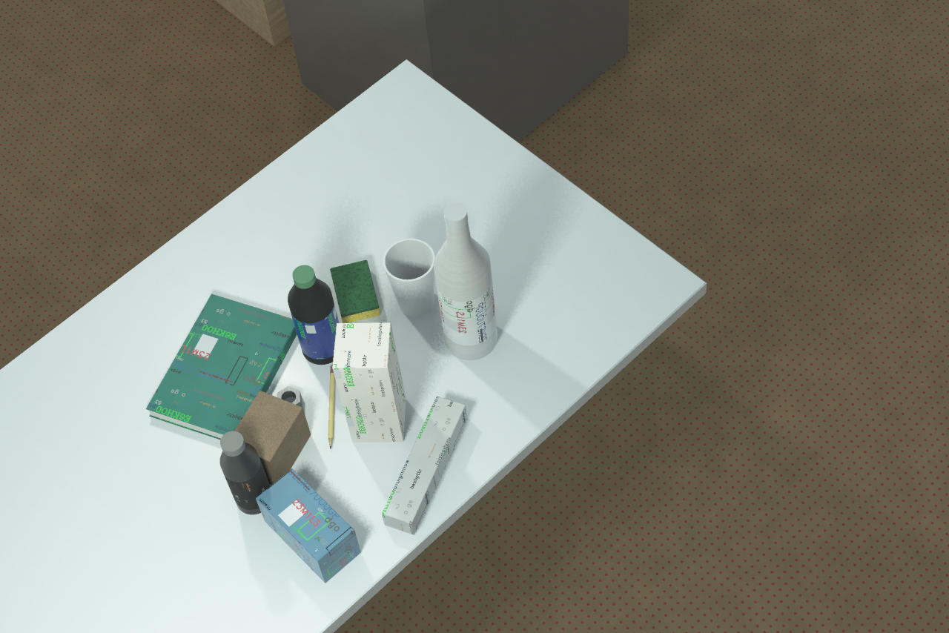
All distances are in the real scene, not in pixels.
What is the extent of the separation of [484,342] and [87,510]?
23.24 inches

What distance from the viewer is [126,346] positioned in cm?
233.8

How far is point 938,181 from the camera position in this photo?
134.60 inches

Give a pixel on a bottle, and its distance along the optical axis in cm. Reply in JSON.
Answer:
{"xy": [465, 289], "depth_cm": 213.6}

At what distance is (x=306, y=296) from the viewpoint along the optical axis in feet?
7.140

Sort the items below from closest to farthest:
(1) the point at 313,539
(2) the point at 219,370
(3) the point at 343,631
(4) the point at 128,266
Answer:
1. (1) the point at 313,539
2. (2) the point at 219,370
3. (3) the point at 343,631
4. (4) the point at 128,266

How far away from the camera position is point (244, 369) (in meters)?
2.278

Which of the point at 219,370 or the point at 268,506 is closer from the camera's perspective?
the point at 268,506

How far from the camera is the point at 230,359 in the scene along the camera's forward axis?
2.289 meters

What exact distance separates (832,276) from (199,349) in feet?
4.966

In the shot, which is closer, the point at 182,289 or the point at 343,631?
the point at 182,289

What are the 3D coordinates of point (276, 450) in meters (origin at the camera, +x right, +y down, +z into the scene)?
(-0.263, 0.177, 2.139)

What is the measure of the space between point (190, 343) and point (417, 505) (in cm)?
43.2

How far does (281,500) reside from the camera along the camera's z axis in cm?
210.6

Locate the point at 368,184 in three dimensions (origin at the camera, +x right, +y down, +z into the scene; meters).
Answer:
(-0.163, -0.201, 2.470)

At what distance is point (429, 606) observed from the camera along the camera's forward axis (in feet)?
9.739

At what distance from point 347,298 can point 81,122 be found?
61.80 inches

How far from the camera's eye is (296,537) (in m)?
2.075
